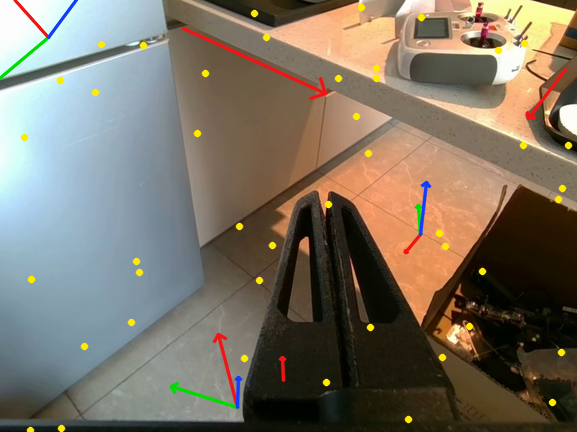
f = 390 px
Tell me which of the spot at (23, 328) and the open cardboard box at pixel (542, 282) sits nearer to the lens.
the spot at (23, 328)

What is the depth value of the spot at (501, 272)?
approx. 102.1 centimetres

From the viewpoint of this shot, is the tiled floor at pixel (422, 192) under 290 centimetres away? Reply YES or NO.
YES

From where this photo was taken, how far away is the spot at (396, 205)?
approx. 142.4 centimetres

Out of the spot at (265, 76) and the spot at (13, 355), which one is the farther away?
the spot at (265, 76)

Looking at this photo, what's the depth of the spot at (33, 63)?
approx. 56.3 centimetres

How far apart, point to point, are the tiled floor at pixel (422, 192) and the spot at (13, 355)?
approx. 132.4 centimetres

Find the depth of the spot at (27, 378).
approx. 83.8 centimetres

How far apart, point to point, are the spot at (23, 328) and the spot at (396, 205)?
approx. 116.2 centimetres

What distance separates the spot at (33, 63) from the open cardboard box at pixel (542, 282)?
approx. 115.2 centimetres

